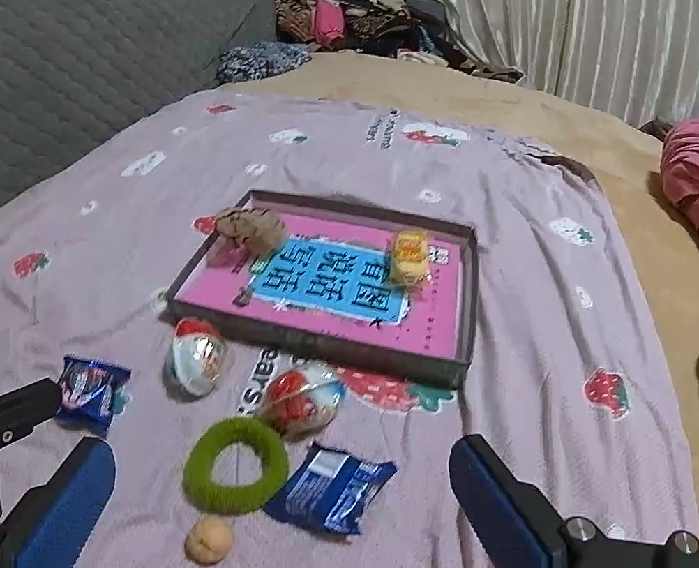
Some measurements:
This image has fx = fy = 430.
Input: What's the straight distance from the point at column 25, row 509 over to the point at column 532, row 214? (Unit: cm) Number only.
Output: 67.0
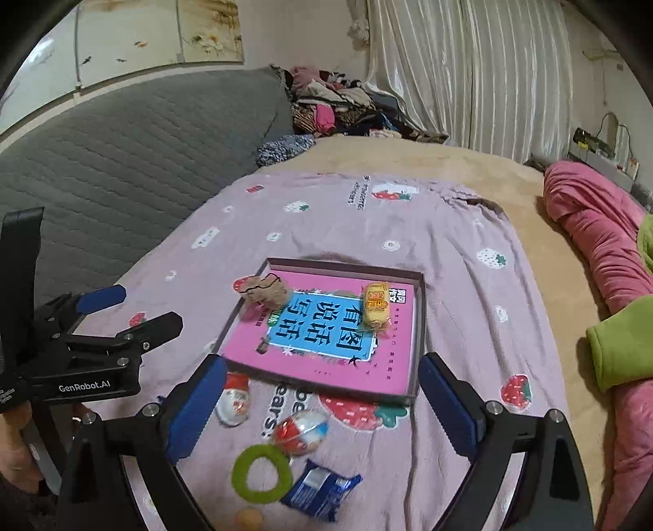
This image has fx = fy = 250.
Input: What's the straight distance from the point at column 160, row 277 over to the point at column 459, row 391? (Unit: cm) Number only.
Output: 63.8
